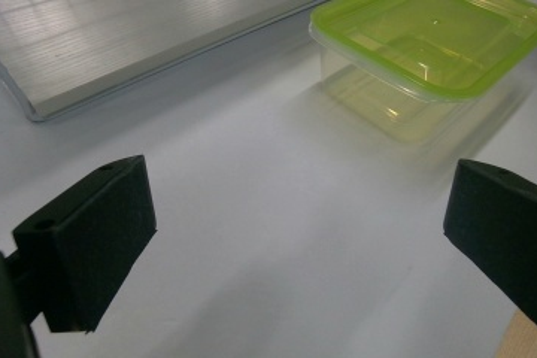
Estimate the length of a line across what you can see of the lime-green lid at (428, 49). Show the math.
Physical size ≈ 12.1 cm
Edges: (336, 49), (533, 49)
Apparent size = 533 − 336 = 197 px
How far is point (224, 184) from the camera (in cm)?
18.0
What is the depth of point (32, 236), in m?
0.06
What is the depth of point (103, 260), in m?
0.07
